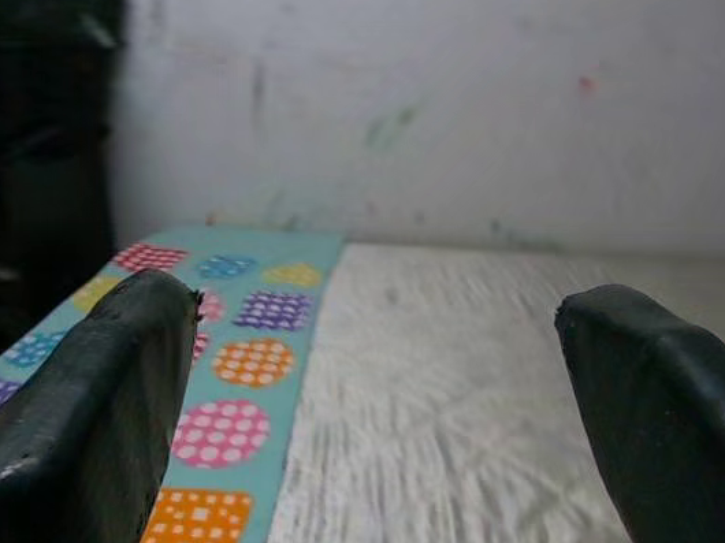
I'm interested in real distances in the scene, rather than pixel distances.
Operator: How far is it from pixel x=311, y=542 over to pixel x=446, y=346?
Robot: 43.7 centimetres
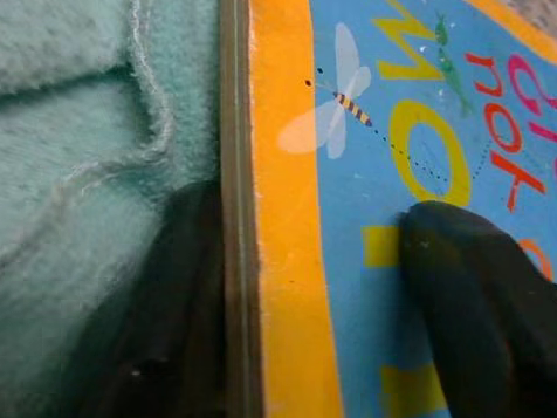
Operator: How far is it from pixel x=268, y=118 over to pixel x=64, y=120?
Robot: 3.4 centimetres
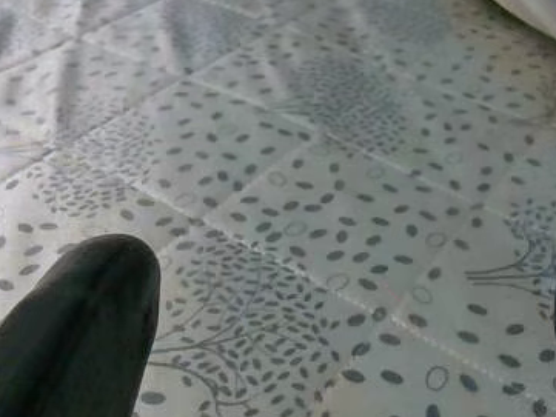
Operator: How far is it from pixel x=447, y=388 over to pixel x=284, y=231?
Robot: 10.6 centimetres
